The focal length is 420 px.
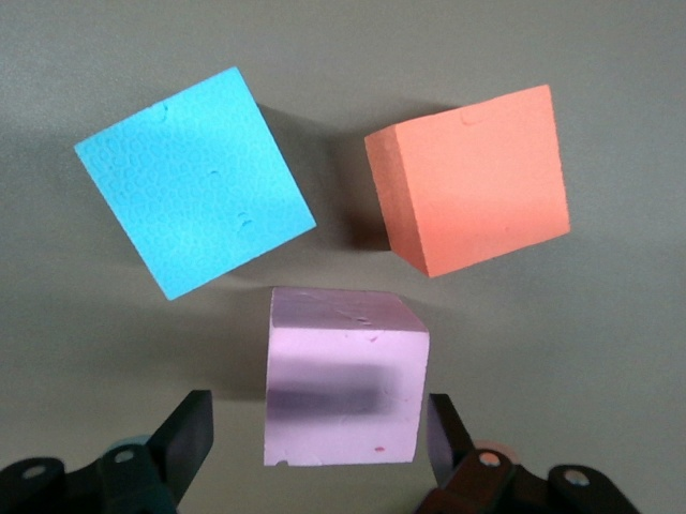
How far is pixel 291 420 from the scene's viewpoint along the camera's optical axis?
160mm

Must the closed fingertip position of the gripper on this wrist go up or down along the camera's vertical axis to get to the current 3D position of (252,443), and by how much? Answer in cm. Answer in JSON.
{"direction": "down", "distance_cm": 3.9}

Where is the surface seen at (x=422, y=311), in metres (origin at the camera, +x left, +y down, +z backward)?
(-0.042, 0.027, -0.229)

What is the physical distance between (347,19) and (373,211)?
0.300 feet

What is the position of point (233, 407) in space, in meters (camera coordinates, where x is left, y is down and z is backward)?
(0.061, 0.079, -0.223)

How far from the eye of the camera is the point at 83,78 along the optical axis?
0.597 feet

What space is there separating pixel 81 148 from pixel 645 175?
276 millimetres

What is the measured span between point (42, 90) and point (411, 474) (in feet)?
0.91

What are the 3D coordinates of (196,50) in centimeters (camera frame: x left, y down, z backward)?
(6.8, -9.6, -18.7)

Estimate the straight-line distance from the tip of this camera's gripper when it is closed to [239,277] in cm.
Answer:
8.3

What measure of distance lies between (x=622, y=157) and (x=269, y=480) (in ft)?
0.88

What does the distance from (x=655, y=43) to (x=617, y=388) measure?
0.20m

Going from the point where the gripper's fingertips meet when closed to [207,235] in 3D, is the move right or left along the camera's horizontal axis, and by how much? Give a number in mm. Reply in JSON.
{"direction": "left", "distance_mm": 38}

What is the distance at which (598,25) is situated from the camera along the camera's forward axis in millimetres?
213

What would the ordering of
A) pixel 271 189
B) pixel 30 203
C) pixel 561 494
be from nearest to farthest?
1. pixel 561 494
2. pixel 271 189
3. pixel 30 203

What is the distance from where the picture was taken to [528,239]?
16.5 centimetres

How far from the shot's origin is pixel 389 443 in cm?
16.9

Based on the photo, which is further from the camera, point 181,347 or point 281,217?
point 181,347

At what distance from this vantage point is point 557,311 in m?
0.24

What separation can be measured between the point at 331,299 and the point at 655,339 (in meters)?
0.21

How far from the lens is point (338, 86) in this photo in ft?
0.65

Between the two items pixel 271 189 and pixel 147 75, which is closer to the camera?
pixel 271 189

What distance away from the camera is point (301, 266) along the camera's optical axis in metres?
0.21

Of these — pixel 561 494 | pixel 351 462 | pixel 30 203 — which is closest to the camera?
pixel 561 494

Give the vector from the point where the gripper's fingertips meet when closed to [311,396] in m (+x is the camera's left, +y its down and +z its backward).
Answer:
(0.003, -0.011, 0.005)

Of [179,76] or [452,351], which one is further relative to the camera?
[452,351]

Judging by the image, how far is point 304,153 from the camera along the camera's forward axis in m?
0.20
